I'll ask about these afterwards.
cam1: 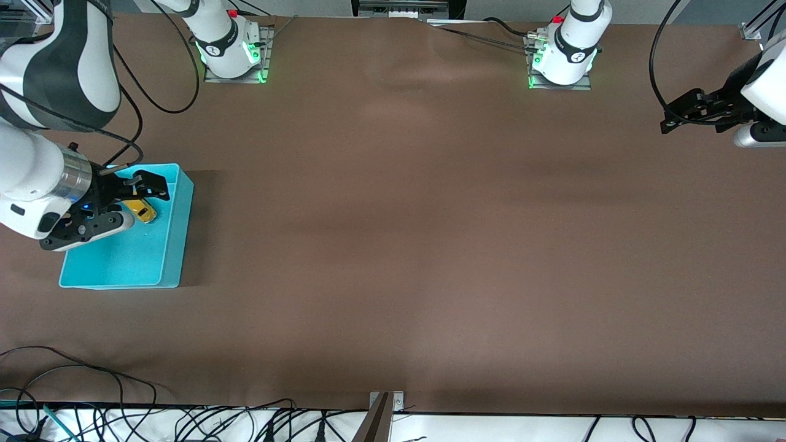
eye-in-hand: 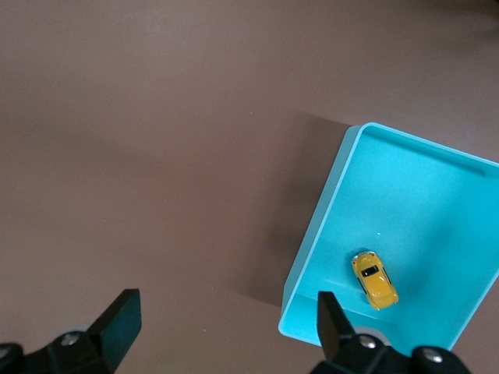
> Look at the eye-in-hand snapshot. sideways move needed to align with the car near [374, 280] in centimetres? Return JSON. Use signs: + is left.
{"left_cm": -20.9}
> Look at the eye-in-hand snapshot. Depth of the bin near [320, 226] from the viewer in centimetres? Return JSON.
{"result_cm": 39.4}
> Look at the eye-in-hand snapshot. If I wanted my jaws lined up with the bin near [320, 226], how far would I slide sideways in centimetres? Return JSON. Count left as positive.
{"left_cm": -10.3}
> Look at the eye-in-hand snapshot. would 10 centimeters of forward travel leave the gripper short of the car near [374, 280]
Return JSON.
{"result": true}
